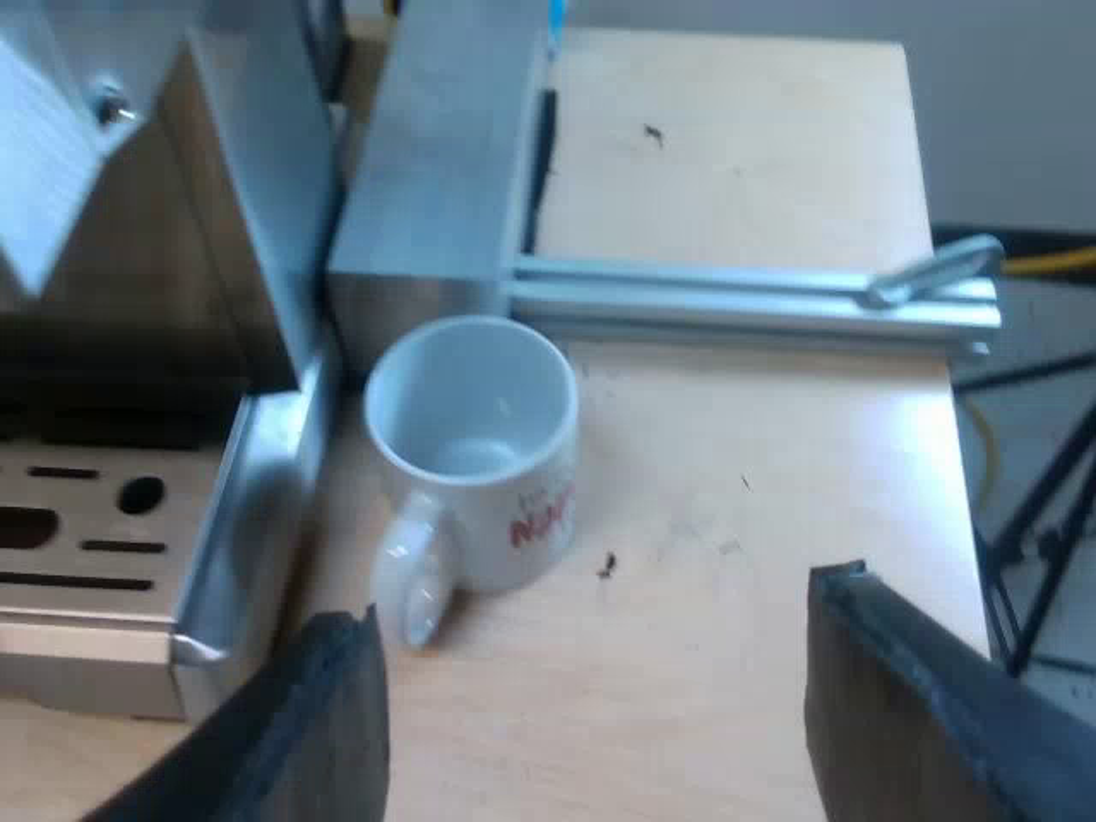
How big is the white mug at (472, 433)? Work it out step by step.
True span ≈ 11.7 cm
Edge pixels: (468, 317), (479, 591)
Apparent span = √((479 - 468)² + (591 - 317)²) = 274 px
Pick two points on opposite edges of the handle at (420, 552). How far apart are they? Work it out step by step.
True span ≈ 5.6 cm
Edge pixels: (392, 638), (438, 501)
Apparent span = √((438 - 392)² + (638 - 501)²) = 145 px
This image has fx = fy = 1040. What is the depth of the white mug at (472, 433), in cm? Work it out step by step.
Distance from the camera = focal length · true span / apparent span = 1040 · 11.7 / 274 = 44.4 cm
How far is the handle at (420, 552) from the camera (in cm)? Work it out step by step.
Distance from the camera = focal length · true span / apparent span = 1040 · 5.6 / 145 = 40.2 cm
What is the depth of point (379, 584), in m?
0.377
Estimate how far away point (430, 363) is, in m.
0.427
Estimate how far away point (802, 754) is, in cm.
41.5
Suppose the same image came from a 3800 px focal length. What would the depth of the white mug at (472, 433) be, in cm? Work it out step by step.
Distance from the camera = focal length · true span / apparent span = 3800 · 11.7 / 274 = 162.3 cm
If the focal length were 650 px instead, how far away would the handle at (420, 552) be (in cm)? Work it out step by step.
Distance from the camera = focal length · true span / apparent span = 650 · 5.6 / 145 = 25.1 cm
